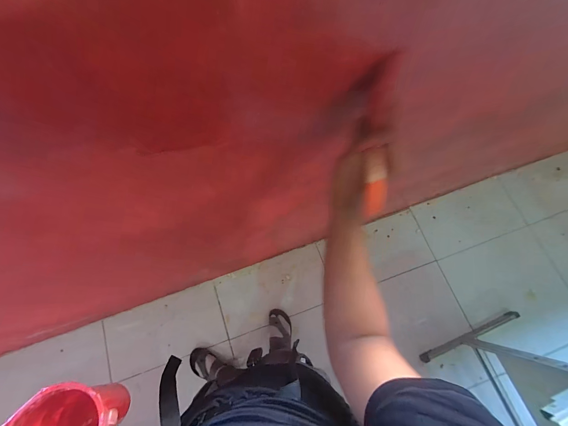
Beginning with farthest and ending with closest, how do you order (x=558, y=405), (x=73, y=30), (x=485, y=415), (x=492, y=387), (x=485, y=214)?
(x=485, y=214) > (x=492, y=387) > (x=558, y=405) > (x=485, y=415) > (x=73, y=30)

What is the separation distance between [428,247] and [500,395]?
703 mm

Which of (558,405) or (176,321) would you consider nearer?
(558,405)

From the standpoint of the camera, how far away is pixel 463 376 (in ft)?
3.935

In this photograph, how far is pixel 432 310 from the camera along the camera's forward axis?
4.286 ft

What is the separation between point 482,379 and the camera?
3.825ft

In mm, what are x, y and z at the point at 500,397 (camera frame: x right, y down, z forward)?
(963, 821, 1130)

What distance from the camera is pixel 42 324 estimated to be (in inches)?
49.95

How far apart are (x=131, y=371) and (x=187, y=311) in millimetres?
398

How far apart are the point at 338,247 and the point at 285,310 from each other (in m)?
1.081

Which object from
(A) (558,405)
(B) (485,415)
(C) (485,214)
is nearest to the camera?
(B) (485,415)

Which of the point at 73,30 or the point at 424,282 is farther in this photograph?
the point at 424,282

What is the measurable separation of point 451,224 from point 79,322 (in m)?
2.040

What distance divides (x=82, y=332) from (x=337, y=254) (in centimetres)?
154.7

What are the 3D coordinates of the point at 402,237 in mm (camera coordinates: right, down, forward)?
(668, 139, 1425)

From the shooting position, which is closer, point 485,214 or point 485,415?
point 485,415

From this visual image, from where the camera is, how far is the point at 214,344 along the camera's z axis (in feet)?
4.114

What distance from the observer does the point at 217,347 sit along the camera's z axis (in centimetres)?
125.8

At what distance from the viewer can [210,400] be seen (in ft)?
1.231

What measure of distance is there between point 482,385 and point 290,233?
3.858 ft

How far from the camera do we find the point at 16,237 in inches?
44.59

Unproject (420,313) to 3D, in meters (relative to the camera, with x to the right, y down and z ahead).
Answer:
(0.714, 0.524, 1.324)

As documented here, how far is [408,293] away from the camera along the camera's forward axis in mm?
1378
